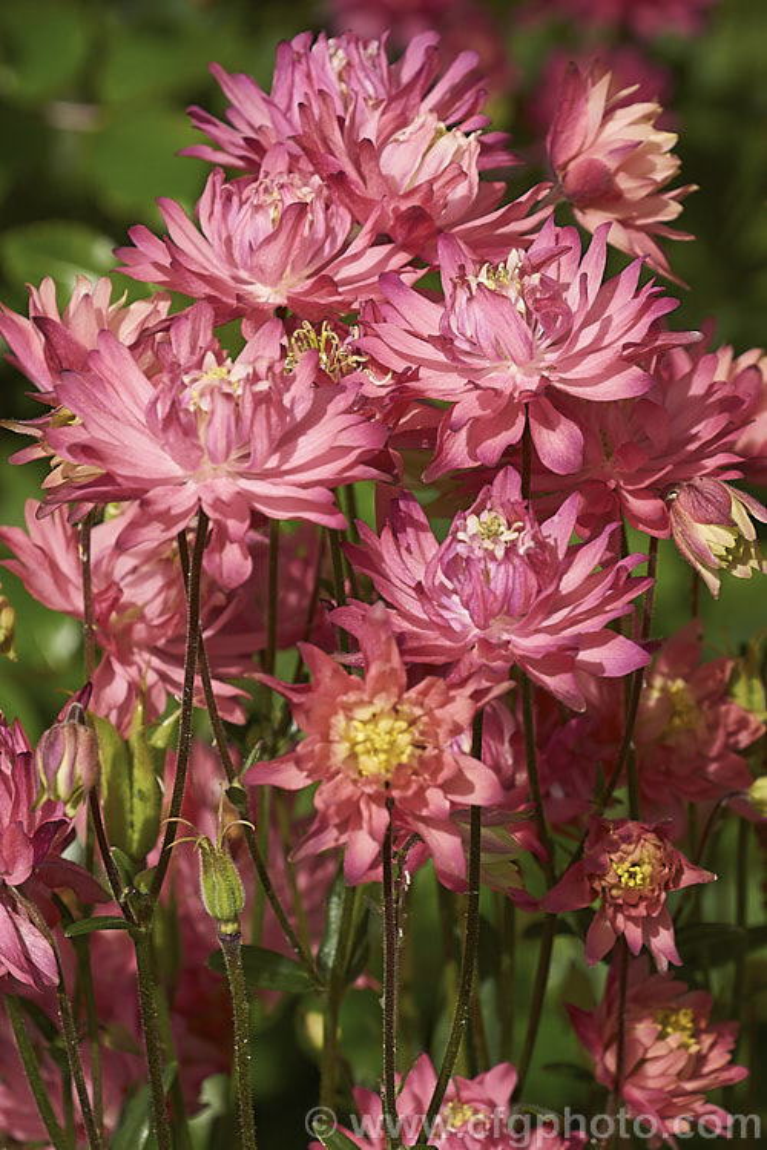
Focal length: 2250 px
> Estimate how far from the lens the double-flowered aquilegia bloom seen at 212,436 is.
about 37.1 cm
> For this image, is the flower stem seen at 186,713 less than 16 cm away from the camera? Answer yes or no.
no
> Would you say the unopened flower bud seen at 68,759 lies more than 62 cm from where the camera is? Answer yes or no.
no
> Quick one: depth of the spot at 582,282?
about 39.8 cm
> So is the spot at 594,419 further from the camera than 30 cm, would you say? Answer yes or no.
yes
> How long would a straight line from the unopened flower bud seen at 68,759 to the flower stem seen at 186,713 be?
about 2.1 cm
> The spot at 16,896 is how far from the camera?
about 37.6 cm
